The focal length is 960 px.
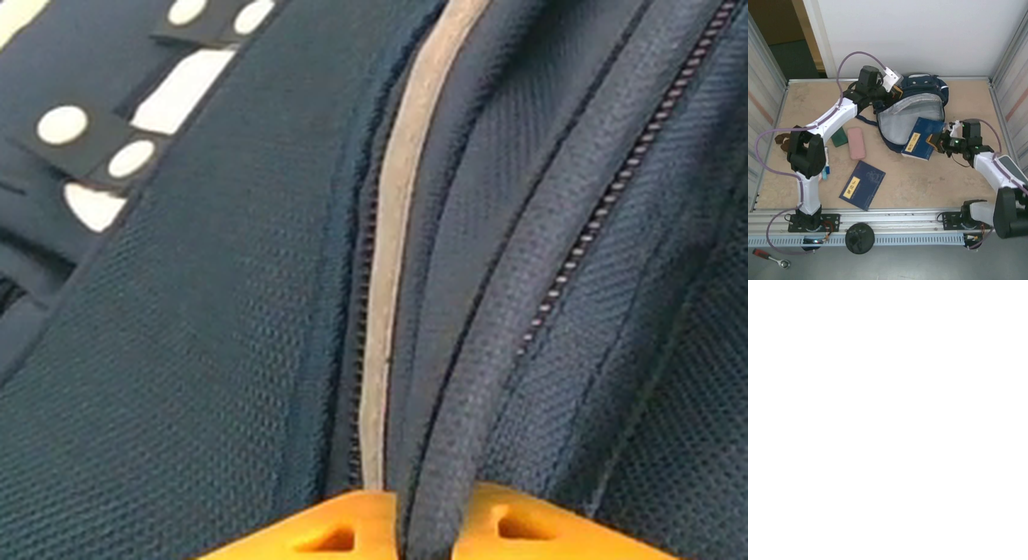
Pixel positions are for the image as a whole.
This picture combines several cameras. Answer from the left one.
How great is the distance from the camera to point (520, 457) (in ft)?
0.30

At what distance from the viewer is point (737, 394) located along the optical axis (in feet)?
0.34

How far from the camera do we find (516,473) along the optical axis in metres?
0.09

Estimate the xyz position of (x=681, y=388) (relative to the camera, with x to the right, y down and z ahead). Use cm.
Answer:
(3.4, 1.2, 10.4)

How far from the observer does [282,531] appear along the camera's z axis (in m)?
0.08

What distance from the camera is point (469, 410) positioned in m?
0.08

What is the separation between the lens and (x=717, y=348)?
105 mm

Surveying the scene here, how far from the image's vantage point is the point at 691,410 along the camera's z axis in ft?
0.34

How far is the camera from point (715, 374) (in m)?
0.10
